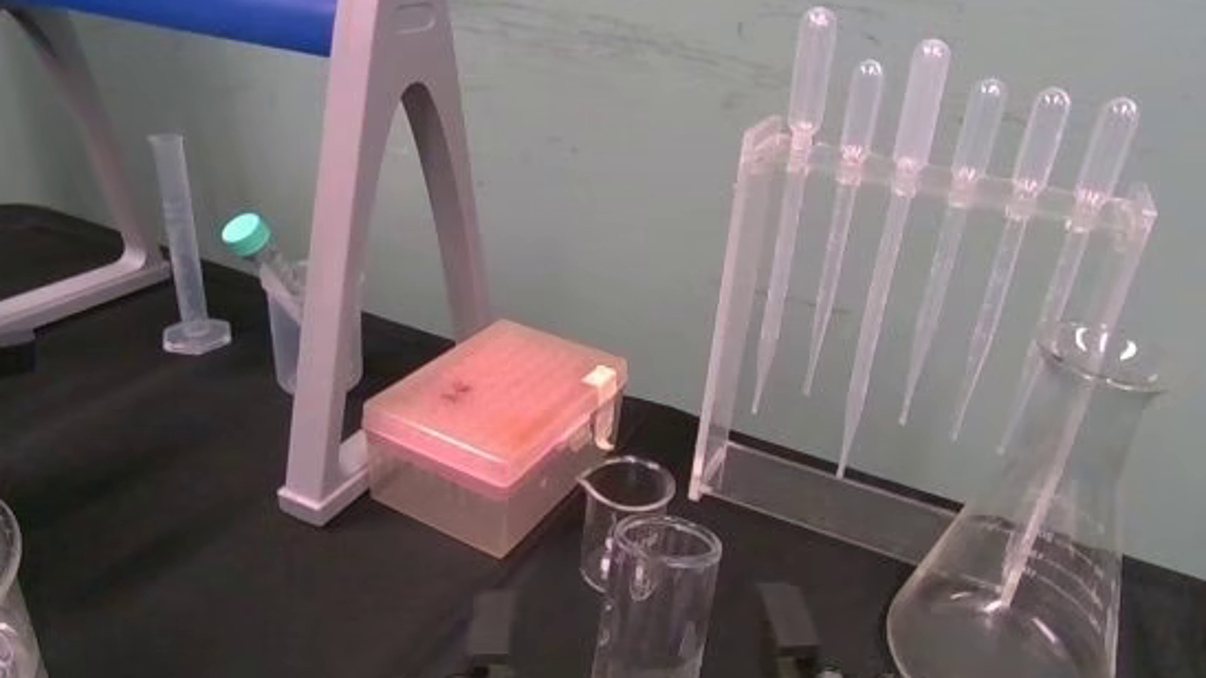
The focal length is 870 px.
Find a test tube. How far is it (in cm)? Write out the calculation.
Location: (645, 676)
Opposite edges: (594, 653), (698, 671)
Apparent span = sqrt((698 - 594)^2 + (671 - 653)^2) = 106 px
Real span ≈ 1.8 cm
Depth = focal length * real span / apparent span = 870 * 1.8 / 106 = 14.8 cm
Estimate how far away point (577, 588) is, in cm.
38.3
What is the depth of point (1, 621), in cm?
20.6
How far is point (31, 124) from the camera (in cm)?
115.6
